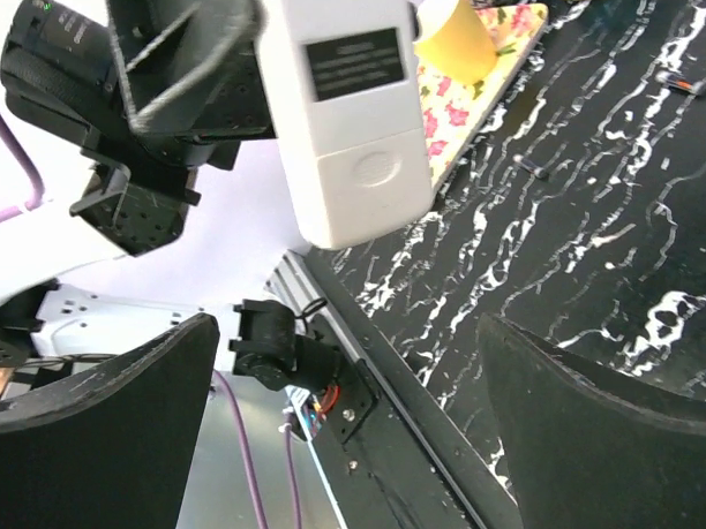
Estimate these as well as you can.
the depth at pixel <240, 228>? In inches, please.
Answer: 30.5
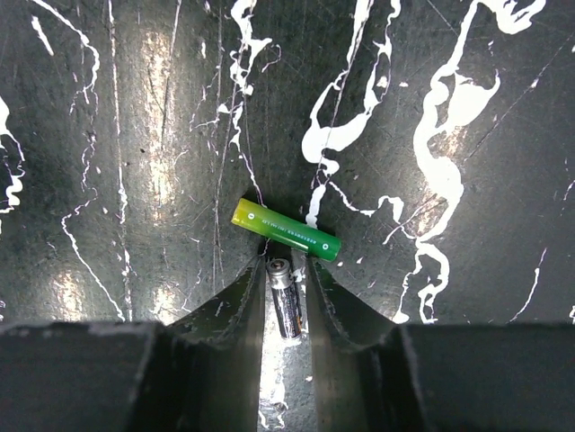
the depth at pixel <100, 206>? In inches, please.
Answer: 5.5
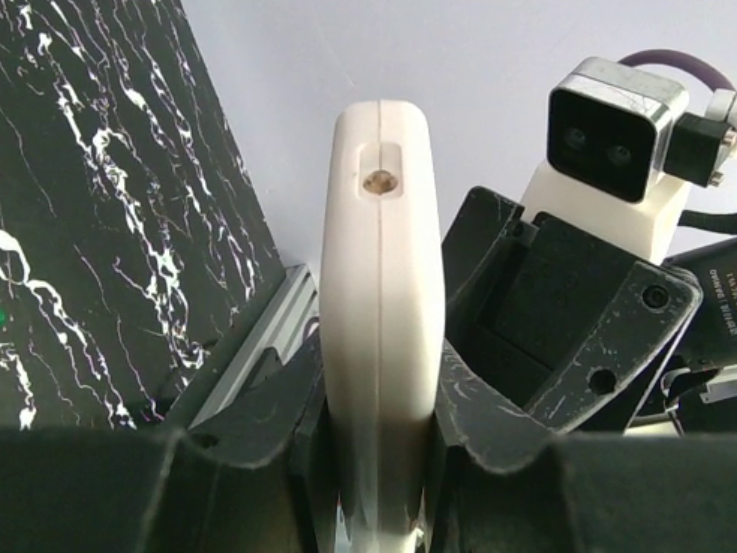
the depth at pixel <381, 72>? In inches, please.
Answer: 28.4
